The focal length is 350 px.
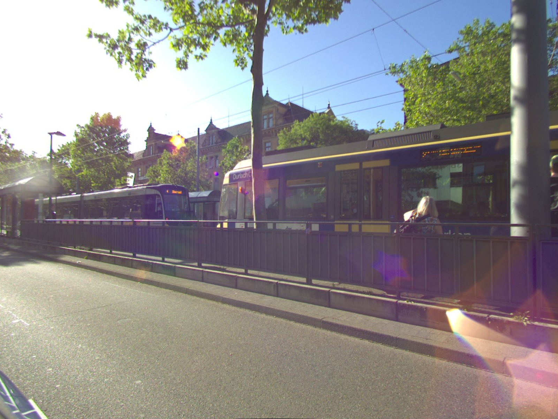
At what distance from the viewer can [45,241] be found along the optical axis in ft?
45.8

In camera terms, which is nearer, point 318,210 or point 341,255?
point 341,255

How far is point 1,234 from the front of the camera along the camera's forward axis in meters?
19.2

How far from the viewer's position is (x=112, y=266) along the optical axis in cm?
936

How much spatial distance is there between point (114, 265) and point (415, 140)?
8.33m

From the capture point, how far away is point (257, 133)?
7331 mm

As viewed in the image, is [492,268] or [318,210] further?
[318,210]

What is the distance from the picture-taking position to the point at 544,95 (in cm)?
366

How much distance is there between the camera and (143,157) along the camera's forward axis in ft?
251

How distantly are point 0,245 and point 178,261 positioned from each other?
14853 millimetres

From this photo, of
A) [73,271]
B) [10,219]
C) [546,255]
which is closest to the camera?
[546,255]

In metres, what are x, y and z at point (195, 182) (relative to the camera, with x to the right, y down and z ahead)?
(-10.81, -3.38, 44.90)

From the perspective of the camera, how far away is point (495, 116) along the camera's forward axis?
7.49m

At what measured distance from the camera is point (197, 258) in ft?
23.3

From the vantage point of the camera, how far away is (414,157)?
8022 mm

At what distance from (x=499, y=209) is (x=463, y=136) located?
1.67m

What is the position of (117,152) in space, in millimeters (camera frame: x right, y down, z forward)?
(-17591, -6065, 37616)

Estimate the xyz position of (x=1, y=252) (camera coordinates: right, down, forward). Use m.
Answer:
(-12.26, 1.83, 15.30)

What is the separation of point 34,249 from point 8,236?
178 inches

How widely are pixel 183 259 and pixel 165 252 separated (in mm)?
721

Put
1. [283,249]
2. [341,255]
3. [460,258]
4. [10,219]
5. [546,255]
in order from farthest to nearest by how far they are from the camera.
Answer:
[10,219] → [283,249] → [341,255] → [460,258] → [546,255]

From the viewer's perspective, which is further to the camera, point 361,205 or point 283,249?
point 361,205

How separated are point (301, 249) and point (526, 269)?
288 centimetres
